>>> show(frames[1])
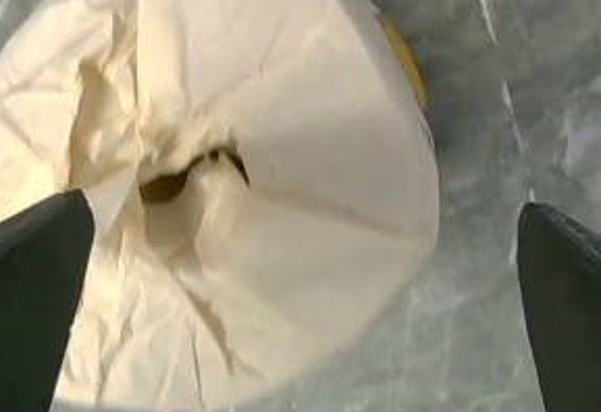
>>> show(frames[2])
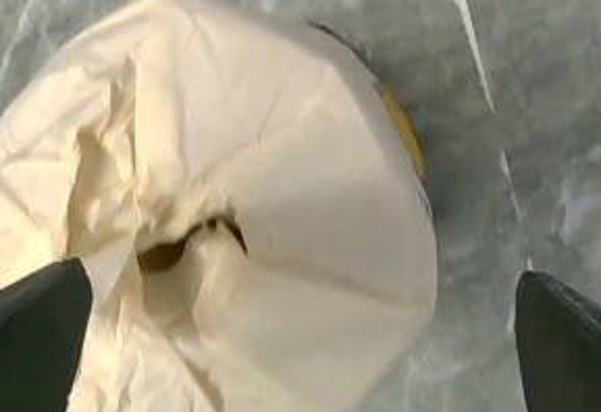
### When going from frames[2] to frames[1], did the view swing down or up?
down

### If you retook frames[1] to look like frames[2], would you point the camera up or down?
up

